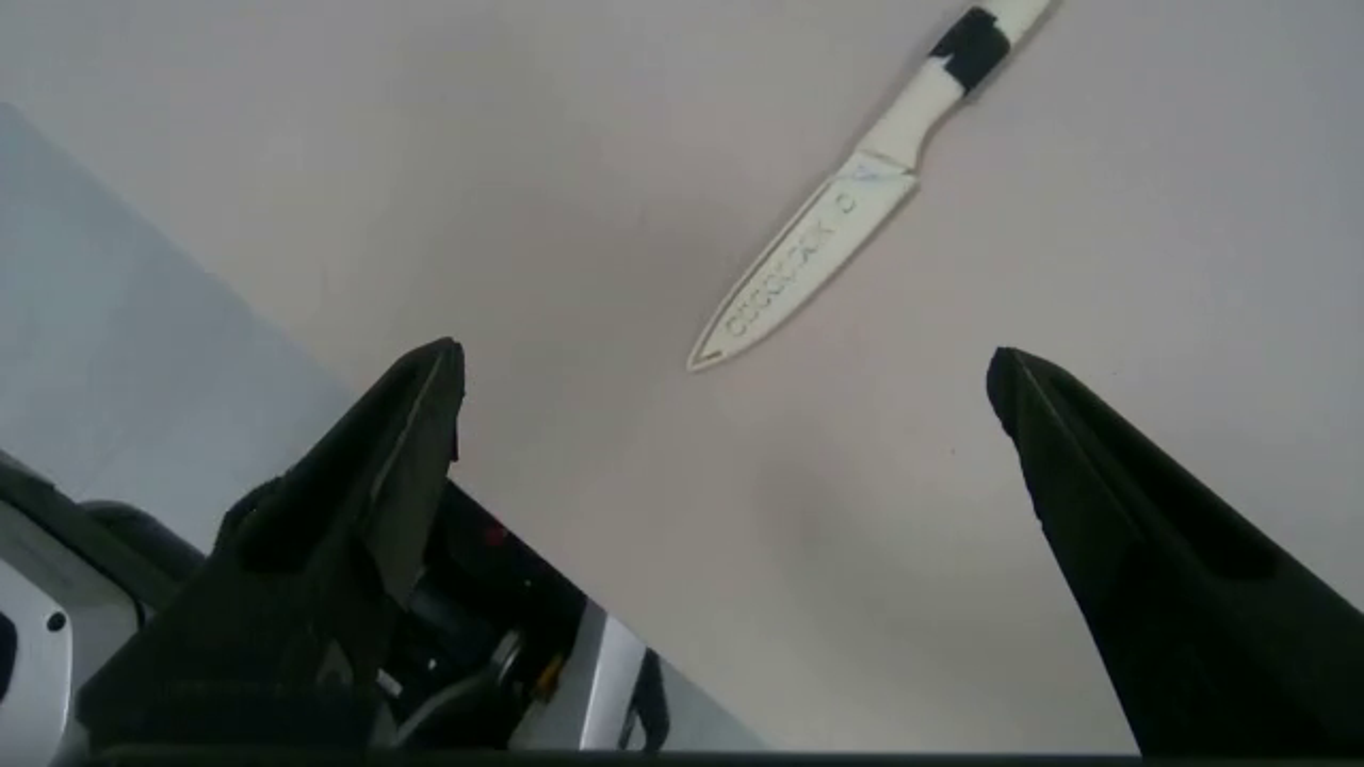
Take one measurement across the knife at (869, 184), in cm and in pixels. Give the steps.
Physical span ≈ 3.1 cm
Opposite edges: (843, 162), (899, 209)
Apparent span = √((899 − 843)² + (209 − 162)²) = 73 px
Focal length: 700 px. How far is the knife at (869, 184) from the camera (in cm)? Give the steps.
Distance = focal length × physical span / apparent span = 700 × 3.1 / 73 = 29.7 cm
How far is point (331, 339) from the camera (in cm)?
30.9
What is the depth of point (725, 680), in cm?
26.7
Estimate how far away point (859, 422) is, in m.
0.281
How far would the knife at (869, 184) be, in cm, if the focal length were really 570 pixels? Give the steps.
Distance = focal length × physical span / apparent span = 570 × 3.1 / 73 = 24.2 cm
